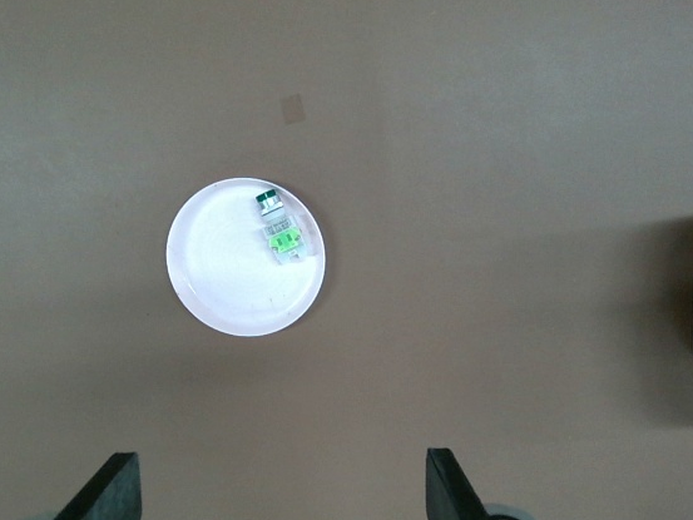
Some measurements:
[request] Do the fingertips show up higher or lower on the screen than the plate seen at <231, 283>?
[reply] lower
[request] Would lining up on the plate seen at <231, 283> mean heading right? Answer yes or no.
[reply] no
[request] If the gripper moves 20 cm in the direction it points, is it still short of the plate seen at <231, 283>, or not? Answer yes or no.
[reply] yes
